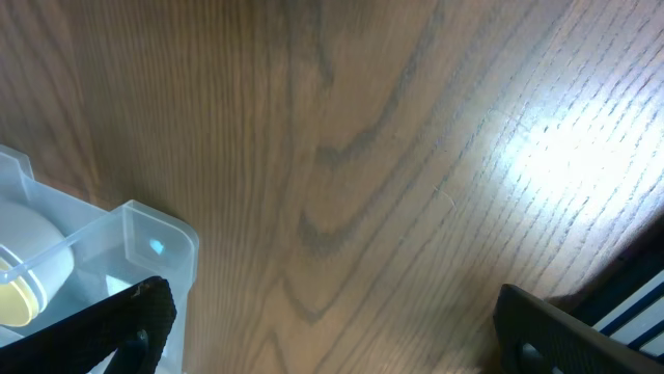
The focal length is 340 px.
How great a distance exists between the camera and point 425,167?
20.8cm

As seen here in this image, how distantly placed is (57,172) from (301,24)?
0.26m

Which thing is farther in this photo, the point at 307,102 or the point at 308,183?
the point at 308,183

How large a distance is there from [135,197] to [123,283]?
123 mm

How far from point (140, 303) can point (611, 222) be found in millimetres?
243

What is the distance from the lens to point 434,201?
21.9 cm

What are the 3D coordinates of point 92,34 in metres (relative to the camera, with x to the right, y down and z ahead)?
(-0.153, -0.098, 0.216)

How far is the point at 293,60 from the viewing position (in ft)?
0.64

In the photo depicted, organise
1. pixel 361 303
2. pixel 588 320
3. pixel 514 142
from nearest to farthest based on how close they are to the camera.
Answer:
pixel 514 142, pixel 588 320, pixel 361 303

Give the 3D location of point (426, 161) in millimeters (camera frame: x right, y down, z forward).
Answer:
(60, -15, 206)

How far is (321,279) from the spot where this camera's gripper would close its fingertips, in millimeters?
195

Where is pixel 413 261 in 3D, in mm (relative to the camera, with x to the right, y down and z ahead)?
(63, 56, 249)

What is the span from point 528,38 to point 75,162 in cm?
33.7

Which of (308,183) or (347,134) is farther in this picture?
(308,183)

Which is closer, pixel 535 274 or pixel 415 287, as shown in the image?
pixel 535 274

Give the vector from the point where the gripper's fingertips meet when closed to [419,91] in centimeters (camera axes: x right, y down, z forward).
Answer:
(5.0, -8.7, 9.1)

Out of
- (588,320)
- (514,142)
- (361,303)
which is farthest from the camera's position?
(361,303)

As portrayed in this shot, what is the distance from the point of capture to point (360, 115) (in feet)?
0.66

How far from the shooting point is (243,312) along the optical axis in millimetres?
337

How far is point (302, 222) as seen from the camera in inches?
10.07

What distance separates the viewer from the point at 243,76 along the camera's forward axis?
20.6 centimetres

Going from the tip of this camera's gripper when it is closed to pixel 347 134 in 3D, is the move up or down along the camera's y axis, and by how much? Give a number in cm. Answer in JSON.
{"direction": "up", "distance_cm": 6.7}

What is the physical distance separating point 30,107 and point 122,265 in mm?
162

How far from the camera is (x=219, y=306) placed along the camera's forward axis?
343 mm

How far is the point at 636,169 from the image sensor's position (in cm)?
17.9

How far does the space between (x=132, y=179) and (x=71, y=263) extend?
12.1 cm

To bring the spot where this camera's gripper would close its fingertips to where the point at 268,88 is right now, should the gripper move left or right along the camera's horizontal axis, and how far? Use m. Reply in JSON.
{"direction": "left", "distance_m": 0.037}
